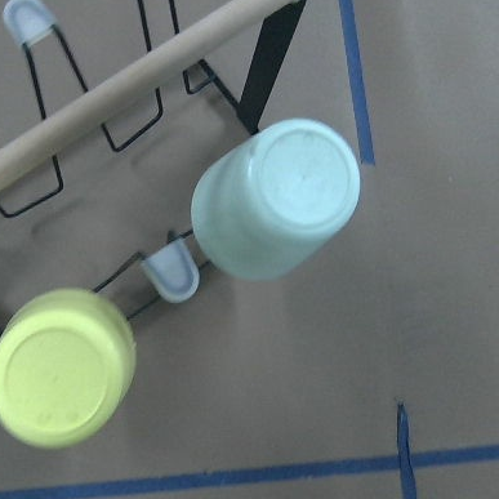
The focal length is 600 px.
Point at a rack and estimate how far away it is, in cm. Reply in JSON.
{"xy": [79, 120], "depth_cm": 25.9}
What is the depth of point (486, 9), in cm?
46.3
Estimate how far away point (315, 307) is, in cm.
42.7
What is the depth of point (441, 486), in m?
0.413
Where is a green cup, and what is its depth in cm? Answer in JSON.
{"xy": [279, 197], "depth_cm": 28.2}
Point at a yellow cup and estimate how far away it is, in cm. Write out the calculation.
Pixel: (62, 368)
Endpoints: (1, 335), (120, 402)
Apparent size = sqrt((120 - 1)^2 + (402 - 335)^2) = 137 px
Real size: about 6.0 cm
Depth = focal length * real size / apparent size = 600 * 6.0 / 137 = 26.3 cm
